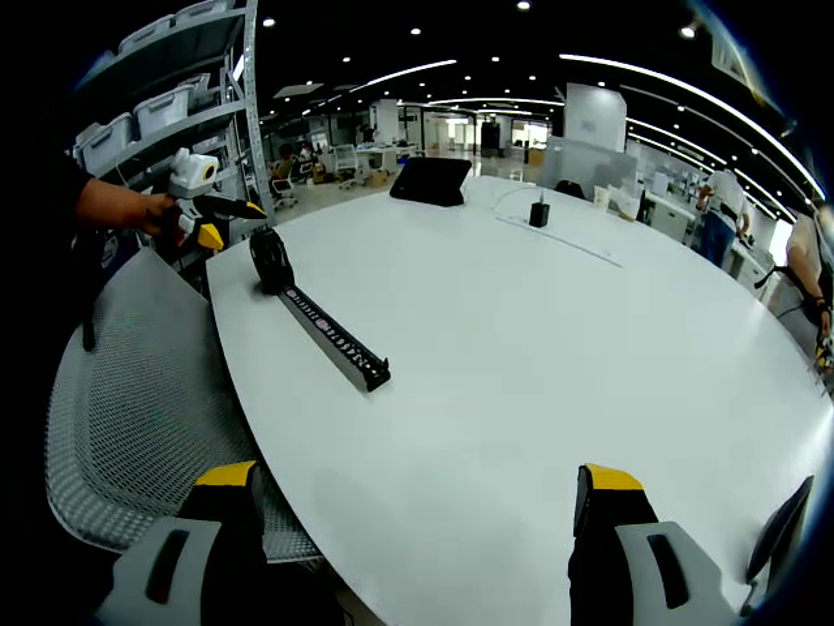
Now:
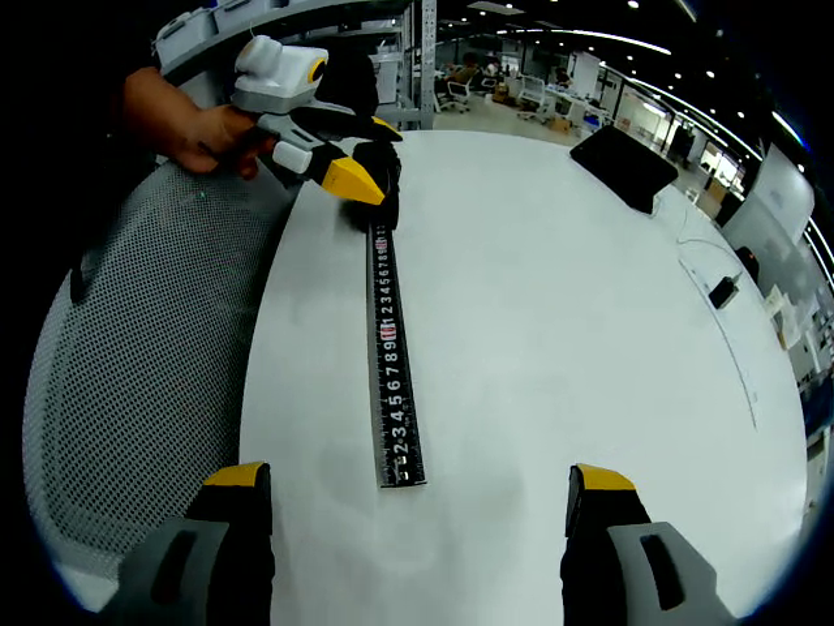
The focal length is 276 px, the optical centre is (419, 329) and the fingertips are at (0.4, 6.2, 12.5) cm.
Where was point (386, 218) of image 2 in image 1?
[287, 277]
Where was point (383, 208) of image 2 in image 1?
[283, 272]
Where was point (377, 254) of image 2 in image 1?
[293, 299]
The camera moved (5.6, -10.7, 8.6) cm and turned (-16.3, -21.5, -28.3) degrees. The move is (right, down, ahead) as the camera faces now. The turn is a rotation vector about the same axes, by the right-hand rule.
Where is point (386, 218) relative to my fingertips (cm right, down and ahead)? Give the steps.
Match in image 1: (287, 277)
Lens distortion: too large to triangulate
Depth: about 25.8 cm
Right of the camera: about -3.3 cm
Down from the camera: about -11.1 cm
Offset = (right, down, depth) - fingertips = (-3.3, -11.1, 25.8) - (0.4, 6.2, 12.5) = (-3.7, -17.3, 13.3) cm
Between the fingers? no
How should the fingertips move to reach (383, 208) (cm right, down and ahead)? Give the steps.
Match in image 1: (283, 272)
Lens distortion: too large to triangulate
Depth: about 25.0 cm
Right of the camera: about -3.5 cm
Down from the camera: about -11.9 cm
Offset = (right, down, depth) - fingertips = (-3.5, -11.9, 25.0) - (0.4, 6.2, 12.5) = (-3.9, -18.1, 12.5) cm
Between the fingers? no
